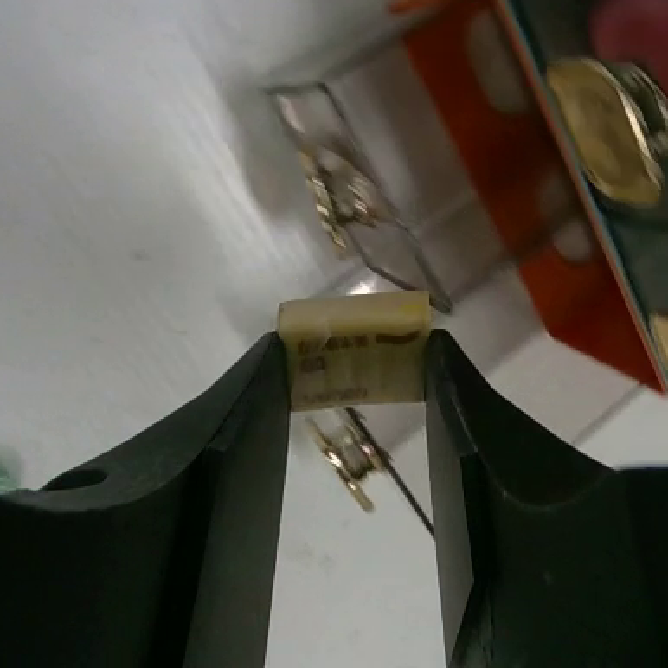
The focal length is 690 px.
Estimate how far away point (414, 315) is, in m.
0.144
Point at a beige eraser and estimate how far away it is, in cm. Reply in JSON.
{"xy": [355, 346], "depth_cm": 14.1}
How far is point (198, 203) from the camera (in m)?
0.241
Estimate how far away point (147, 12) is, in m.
0.222
